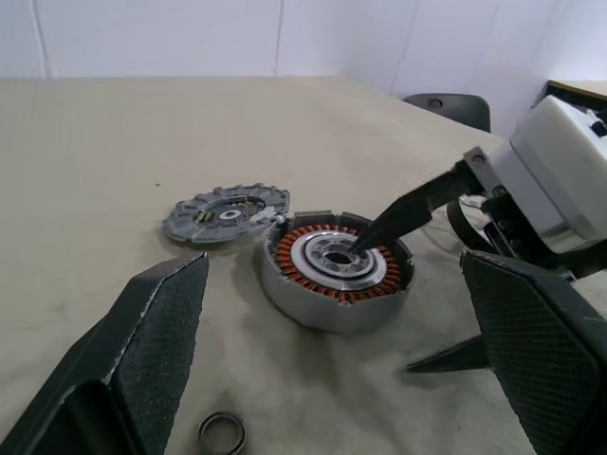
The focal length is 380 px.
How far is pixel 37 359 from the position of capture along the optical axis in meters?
0.161

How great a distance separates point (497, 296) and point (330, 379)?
0.377 feet

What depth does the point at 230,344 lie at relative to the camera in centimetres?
18.7

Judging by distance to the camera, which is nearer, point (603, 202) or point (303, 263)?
point (603, 202)

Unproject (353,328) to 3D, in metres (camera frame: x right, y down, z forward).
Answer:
(0.027, 0.055, 0.205)

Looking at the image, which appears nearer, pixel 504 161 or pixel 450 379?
pixel 504 161

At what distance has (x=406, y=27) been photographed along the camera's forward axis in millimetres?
862

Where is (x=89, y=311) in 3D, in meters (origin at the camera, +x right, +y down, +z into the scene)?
(-0.110, 0.042, 0.188)

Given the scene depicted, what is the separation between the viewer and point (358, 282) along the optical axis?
0.214 meters

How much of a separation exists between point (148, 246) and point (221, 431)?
0.133m

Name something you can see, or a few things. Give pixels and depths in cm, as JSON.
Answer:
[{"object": "lid", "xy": [225, 209], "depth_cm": 28.5}, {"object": "motor housing", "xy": [337, 282], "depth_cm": 21.2}]

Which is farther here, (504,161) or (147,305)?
(504,161)

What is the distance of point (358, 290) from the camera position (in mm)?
210

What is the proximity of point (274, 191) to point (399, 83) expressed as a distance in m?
0.773

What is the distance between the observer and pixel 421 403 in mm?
175

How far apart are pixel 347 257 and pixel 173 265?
163 millimetres

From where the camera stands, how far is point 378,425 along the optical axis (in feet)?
0.534

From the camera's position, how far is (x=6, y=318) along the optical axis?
17.5 cm
